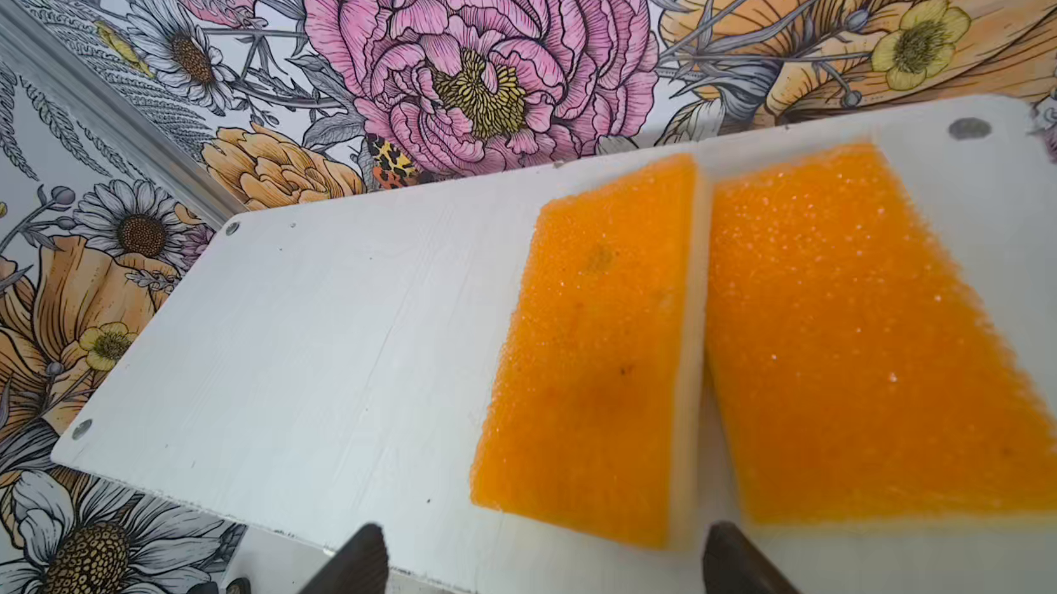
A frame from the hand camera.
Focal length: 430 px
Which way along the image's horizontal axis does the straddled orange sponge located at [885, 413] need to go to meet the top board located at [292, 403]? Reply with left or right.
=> left
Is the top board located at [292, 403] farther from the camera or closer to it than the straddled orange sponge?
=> farther
